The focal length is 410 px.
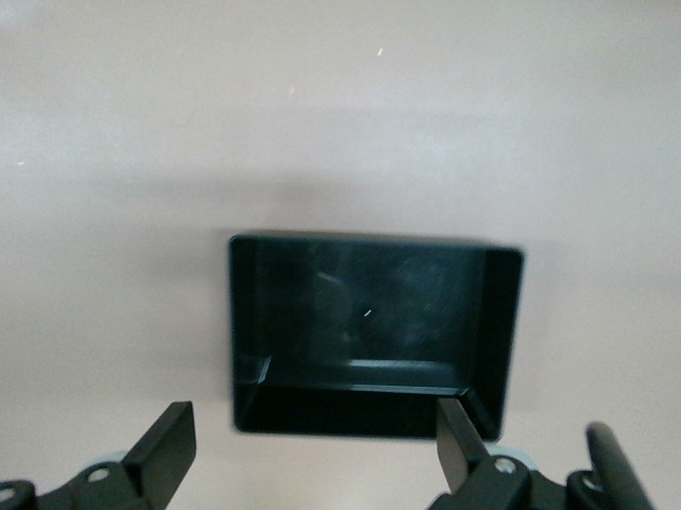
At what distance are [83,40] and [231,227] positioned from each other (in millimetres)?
281

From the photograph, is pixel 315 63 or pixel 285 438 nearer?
pixel 315 63

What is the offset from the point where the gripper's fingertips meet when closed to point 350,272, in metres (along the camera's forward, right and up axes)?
(0.363, 0.020, 0.039)

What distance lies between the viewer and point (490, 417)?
54.4 centimetres

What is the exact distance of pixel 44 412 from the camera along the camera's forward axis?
590mm

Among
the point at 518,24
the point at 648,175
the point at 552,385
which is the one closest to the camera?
the point at 518,24

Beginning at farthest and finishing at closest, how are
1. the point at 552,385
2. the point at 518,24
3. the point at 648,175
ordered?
the point at 552,385 > the point at 648,175 > the point at 518,24

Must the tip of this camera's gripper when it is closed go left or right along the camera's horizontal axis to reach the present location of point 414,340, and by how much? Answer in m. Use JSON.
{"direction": "right", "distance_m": 0.105}

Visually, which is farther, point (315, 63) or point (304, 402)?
point (304, 402)

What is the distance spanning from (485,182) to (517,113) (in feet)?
0.294

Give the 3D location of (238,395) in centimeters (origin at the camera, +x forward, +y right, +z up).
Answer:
(54.5, -13.9, -18.5)

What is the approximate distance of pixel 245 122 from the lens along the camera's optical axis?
50.6 cm

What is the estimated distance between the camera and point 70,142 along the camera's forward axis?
0.513m

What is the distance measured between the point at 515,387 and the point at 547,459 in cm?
12.9

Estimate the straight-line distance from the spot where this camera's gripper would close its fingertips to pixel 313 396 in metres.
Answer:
0.409

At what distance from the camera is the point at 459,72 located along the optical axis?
490 mm

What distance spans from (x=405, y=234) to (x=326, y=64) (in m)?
0.229

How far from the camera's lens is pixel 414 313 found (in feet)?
1.767

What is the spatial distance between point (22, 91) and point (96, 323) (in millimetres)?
306

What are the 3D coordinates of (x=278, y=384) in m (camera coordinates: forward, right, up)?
(0.562, -0.089, -0.175)

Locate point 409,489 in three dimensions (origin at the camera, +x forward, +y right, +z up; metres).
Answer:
(0.609, 0.098, -0.347)

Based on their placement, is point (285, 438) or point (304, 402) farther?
point (285, 438)

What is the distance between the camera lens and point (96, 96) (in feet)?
1.646

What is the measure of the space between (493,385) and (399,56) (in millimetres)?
429

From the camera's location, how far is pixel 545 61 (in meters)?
0.485

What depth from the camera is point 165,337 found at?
22.23 inches

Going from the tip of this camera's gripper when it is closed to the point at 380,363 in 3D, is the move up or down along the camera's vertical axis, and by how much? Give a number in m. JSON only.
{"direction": "down", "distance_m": 0.085}
